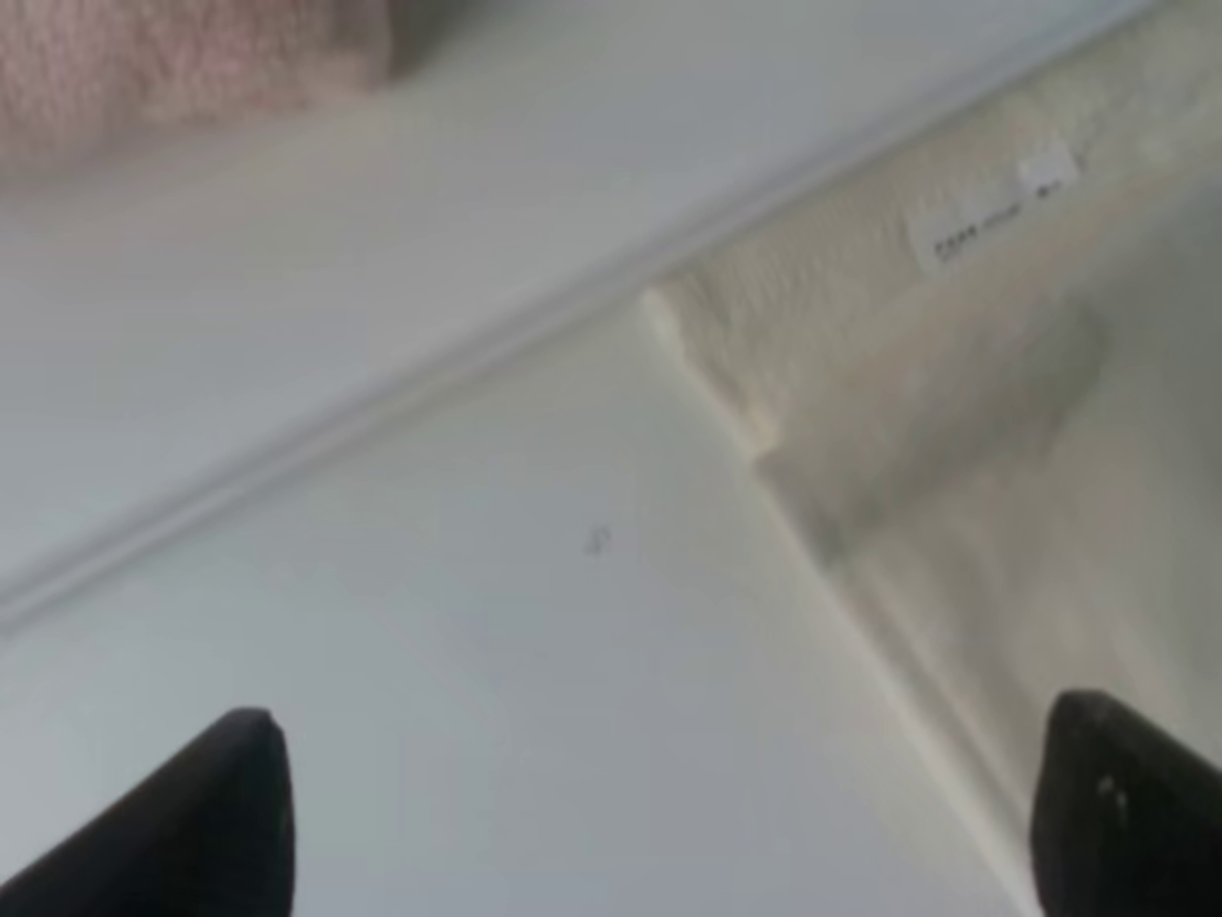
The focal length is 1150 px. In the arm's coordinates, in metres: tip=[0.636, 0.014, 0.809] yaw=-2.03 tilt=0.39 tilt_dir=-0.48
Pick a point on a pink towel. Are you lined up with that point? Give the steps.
Pink towel: at (153, 67)
Where the gripper would land: (637, 641)
Error right in the picture ≈ -0.062 m
Error up in the picture ≈ 0.081 m
Picture right, in the arm's axes = (cos(yaw), sin(yaw)) = (cos(-2.03), sin(-2.03)) = (-0.443, -0.896)
Picture up, in the arm's axes = (-sin(yaw), cos(yaw)) = (0.896, -0.443)
Move = error right × picture right + error up × picture up = -0.062 × (-0.443, -0.896) + 0.081 × (0.896, -0.443) = (0.100, 0.020) m
Goal = tip + move = (0.636, 0.014) + (0.100, 0.020) = (0.736, 0.034) m
Distance to move = √(0.100² + 0.020²) = 0.102 m
Lined up (within 0.02 m)? 0.102 ≥ 0.02, so no
